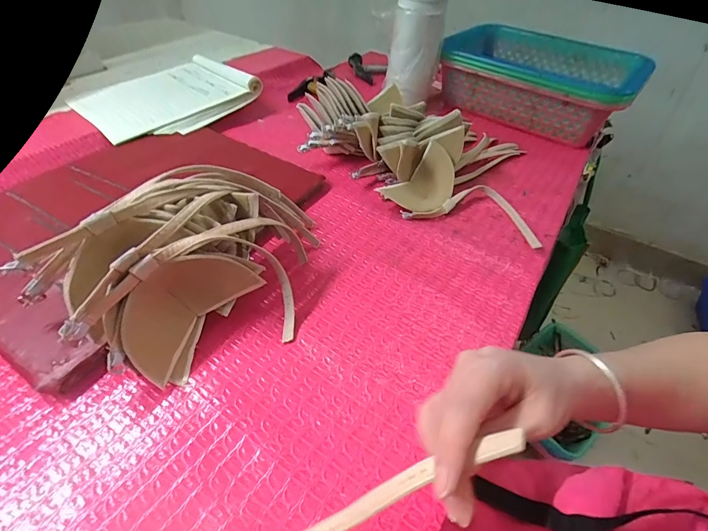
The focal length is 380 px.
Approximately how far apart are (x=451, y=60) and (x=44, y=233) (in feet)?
2.36

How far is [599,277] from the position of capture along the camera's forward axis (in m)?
1.56

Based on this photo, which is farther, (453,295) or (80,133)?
(80,133)

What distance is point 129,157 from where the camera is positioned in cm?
57.3

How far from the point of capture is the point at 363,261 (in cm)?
46.4

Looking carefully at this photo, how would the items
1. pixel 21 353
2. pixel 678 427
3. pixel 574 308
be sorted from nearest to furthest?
pixel 678 427 → pixel 21 353 → pixel 574 308

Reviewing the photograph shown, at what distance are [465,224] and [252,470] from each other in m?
0.40

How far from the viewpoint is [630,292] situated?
1515mm

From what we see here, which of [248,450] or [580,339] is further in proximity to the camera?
[580,339]

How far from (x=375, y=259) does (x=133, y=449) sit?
0.998 feet

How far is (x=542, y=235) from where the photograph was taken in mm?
514

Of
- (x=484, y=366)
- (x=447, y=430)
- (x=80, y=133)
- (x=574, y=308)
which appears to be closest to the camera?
(x=447, y=430)

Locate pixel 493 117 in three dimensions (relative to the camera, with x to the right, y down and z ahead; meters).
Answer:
(0.271, -0.287, 0.732)

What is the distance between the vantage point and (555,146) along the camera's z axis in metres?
0.68

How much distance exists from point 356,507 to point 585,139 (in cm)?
69.8

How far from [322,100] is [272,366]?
0.44m

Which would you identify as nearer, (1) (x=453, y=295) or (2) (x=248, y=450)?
(2) (x=248, y=450)

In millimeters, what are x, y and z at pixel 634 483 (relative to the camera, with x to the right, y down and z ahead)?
(314, 244, 421)

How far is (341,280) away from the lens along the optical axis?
440 millimetres

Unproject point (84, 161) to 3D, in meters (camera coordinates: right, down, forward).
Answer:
(-0.393, -0.152, 0.549)

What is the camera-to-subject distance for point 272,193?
0.44m

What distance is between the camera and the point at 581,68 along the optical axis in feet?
2.53

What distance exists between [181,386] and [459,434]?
0.26 meters
